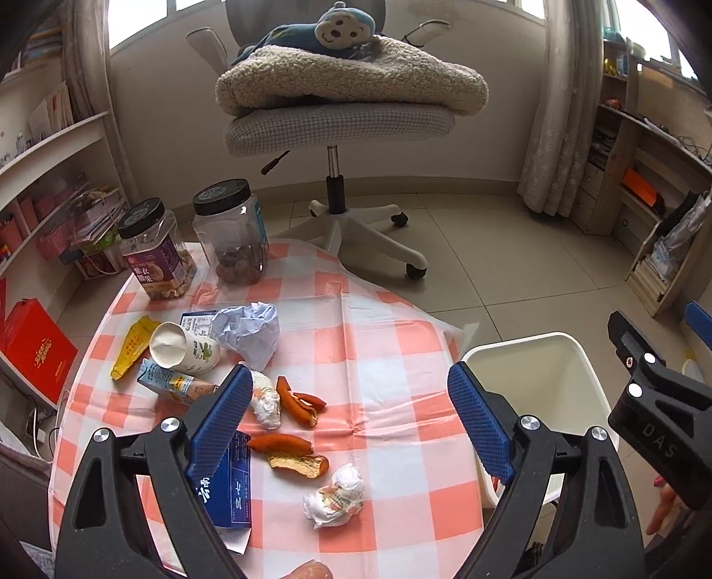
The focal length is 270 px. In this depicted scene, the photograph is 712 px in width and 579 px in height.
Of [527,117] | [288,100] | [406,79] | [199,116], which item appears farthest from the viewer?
[527,117]

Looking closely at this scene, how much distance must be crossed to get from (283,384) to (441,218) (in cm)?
101.8

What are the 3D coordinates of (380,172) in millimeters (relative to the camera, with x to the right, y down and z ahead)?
(141, -580, 1204)

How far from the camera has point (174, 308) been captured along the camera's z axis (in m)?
0.406

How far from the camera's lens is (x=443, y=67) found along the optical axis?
374 millimetres

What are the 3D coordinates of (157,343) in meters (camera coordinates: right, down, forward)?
(-0.220, 0.055, 0.253)

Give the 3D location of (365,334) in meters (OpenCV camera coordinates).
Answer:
(0.020, 0.052, 0.356)

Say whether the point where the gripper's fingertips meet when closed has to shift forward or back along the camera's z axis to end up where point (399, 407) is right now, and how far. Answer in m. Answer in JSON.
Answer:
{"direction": "forward", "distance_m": 0.153}

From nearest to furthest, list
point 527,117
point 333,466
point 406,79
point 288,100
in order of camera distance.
1. point 333,466
2. point 406,79
3. point 288,100
4. point 527,117

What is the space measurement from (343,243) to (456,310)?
1.505 ft

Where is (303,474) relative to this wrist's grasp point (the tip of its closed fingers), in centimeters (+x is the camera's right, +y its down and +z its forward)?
(-4.5, 14.0, 9.3)

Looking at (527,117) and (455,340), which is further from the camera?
(527,117)

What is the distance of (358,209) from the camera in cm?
85.6

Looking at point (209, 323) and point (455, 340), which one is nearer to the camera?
point (209, 323)

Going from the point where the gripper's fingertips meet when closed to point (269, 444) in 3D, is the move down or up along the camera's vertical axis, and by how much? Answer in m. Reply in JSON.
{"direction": "down", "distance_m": 0.118}

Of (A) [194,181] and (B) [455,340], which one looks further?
(A) [194,181]

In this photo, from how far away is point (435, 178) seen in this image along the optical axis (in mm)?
1223

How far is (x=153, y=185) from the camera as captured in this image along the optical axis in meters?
1.044

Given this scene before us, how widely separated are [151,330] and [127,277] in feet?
2.965

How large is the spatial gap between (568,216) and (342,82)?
133.6cm

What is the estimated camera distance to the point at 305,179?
119.8 centimetres

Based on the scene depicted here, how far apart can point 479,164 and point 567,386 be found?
1222 millimetres

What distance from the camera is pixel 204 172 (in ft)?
3.529

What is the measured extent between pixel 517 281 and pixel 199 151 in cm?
141.6

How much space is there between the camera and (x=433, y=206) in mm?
1164

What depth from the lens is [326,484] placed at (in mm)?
225

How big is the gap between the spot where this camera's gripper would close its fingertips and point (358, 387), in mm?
188
